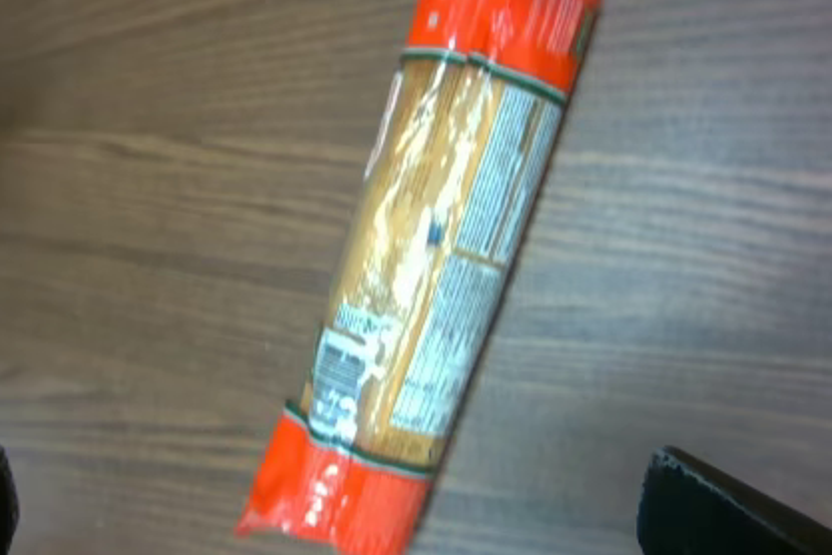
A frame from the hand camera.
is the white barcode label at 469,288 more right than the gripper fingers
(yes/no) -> Yes.
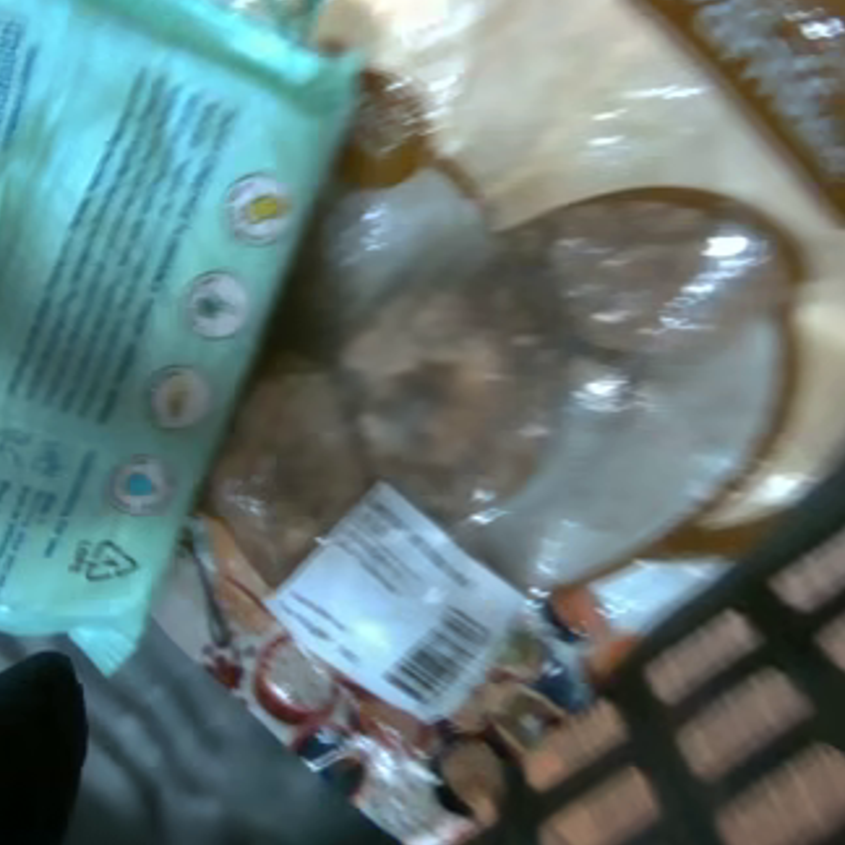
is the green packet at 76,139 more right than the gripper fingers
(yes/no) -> No.
